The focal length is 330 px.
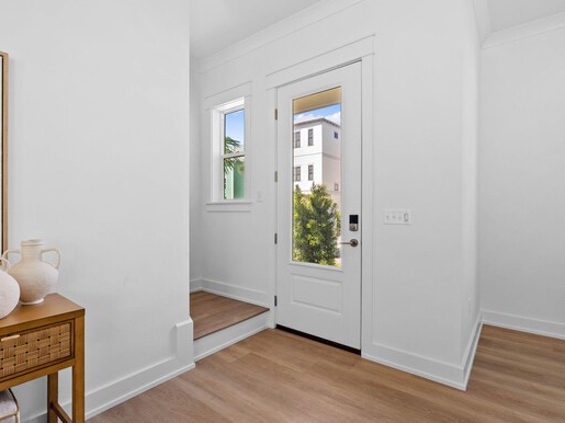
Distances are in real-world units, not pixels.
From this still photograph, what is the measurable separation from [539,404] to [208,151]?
349 centimetres

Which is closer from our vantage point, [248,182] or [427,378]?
[427,378]

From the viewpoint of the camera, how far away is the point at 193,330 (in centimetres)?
249

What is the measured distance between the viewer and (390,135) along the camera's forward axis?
7.93 ft

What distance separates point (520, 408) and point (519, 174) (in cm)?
214

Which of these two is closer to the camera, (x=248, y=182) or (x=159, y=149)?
(x=159, y=149)

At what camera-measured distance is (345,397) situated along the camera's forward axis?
2.00 metres

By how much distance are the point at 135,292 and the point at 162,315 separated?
27 centimetres

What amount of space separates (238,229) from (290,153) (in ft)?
3.30

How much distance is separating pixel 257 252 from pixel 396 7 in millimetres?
2346

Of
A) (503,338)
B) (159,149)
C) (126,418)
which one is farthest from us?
(503,338)

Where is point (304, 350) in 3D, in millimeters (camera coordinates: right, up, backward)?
(176, -1127, -2646)

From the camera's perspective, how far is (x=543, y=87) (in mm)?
3058

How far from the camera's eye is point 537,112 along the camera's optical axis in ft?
10.2

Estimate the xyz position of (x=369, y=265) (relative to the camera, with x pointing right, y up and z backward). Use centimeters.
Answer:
(66, -42, -252)

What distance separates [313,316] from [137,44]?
2.43 m

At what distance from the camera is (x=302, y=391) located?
6.76 feet

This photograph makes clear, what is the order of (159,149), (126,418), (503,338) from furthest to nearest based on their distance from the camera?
(503,338) > (159,149) > (126,418)

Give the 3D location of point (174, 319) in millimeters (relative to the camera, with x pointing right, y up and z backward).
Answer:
(-746, -748, -2232)

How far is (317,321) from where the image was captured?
9.23ft

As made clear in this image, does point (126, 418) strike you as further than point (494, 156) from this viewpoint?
No

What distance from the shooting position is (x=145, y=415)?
1.81 meters

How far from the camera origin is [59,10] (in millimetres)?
1663
